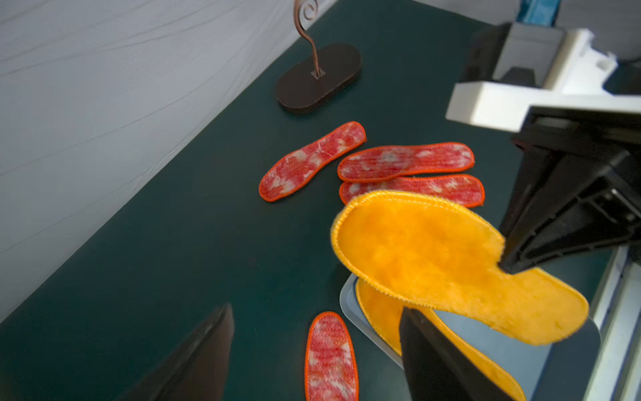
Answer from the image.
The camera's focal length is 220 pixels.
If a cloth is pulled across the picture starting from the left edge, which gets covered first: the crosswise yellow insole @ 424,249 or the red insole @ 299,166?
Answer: the red insole
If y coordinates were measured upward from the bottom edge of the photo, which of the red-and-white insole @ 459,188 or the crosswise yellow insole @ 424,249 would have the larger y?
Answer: the red-and-white insole
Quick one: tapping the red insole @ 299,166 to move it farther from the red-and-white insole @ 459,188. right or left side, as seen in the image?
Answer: right
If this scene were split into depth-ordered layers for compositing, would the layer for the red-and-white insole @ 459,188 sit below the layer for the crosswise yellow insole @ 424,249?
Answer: yes
